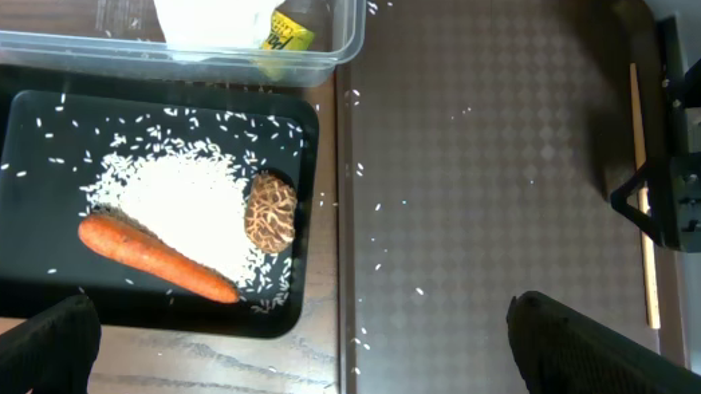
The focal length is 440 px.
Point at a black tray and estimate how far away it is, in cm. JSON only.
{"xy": [8, 236], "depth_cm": 35.3}
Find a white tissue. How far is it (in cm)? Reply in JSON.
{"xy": [213, 15], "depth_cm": 34.2}
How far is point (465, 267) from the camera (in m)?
0.38
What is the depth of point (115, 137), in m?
0.37
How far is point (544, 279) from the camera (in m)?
0.38
